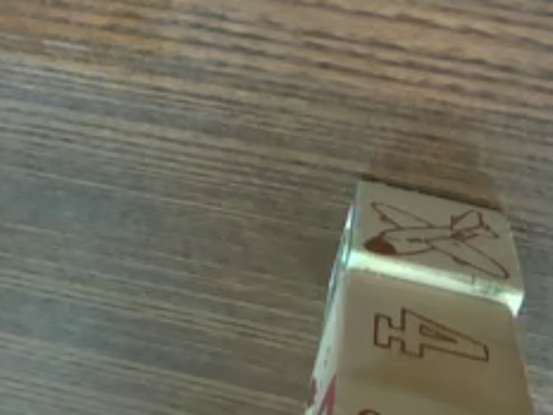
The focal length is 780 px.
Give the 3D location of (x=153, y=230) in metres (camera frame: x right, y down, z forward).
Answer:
(-0.028, 0.005, 0.172)

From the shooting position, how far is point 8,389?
20.2 centimetres

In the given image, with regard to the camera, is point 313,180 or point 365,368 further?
point 313,180

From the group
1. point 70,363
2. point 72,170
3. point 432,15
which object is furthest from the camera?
point 70,363

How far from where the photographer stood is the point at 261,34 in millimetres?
149

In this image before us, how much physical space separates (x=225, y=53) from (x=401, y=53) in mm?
34

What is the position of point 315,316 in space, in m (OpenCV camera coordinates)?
(0.009, 0.025, 0.177)

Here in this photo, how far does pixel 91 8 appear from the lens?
0.15 metres

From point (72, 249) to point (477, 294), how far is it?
0.09 m

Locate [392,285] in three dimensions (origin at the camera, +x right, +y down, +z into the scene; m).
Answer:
(0.019, 0.013, 0.132)

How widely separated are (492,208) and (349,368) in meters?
0.06

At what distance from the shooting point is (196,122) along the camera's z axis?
0.521ft

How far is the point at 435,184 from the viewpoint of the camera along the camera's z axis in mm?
158

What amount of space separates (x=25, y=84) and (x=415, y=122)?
8.1 cm

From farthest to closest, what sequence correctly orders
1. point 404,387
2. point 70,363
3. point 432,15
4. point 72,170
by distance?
1. point 70,363
2. point 72,170
3. point 432,15
4. point 404,387

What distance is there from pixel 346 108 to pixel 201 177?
0.113 ft

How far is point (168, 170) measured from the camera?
0.17 metres

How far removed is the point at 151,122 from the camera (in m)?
0.16

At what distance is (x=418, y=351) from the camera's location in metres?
0.12

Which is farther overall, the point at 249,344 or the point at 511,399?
the point at 249,344

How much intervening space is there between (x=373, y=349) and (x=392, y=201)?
0.141ft

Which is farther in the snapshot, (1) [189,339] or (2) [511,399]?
(1) [189,339]

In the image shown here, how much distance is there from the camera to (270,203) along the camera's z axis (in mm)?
165
